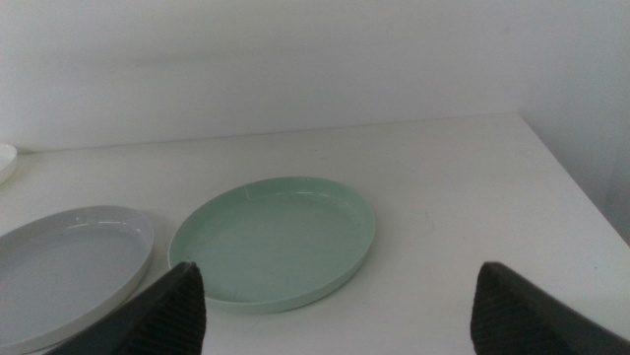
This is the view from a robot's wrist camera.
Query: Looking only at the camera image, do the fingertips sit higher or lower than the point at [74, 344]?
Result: In the camera image, the fingertips appear higher than the point at [74, 344].
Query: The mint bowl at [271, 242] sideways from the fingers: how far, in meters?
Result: Something like 0.046 meters left.
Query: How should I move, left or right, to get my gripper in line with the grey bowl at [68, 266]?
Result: I'm going with left.
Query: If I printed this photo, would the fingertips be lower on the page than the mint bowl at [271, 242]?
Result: Yes.
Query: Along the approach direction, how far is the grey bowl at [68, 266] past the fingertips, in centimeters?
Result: Something like 25.2 centimeters.
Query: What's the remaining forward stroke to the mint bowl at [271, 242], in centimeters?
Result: 26.3 centimeters or so.
